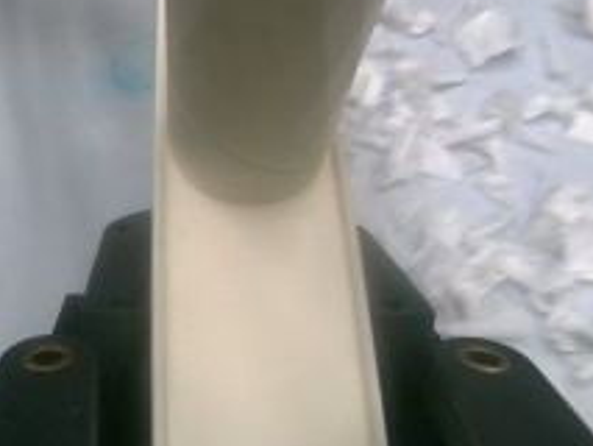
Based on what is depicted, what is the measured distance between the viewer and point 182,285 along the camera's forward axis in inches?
3.22

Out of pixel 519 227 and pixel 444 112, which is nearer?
pixel 519 227

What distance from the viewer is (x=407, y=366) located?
82 mm

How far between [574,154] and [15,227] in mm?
212

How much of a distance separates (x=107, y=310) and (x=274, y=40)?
4.1 cm

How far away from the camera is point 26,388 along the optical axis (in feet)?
0.202

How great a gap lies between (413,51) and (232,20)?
22.5 cm

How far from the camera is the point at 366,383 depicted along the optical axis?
7.7cm

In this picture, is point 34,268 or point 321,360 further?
point 34,268

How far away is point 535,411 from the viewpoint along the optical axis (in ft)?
0.222

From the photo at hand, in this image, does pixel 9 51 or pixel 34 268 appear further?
pixel 9 51

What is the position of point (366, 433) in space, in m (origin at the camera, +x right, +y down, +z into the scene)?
(0.008, 0.025, 0.074)

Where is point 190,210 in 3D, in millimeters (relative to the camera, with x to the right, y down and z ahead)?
(-16, -2, 89)

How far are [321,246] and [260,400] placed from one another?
25 mm

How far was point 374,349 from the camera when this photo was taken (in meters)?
0.083

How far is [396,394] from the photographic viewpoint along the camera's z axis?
0.266 ft

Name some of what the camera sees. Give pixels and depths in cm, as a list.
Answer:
- round handle (274, 37): 7.4 cm

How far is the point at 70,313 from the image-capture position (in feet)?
0.259
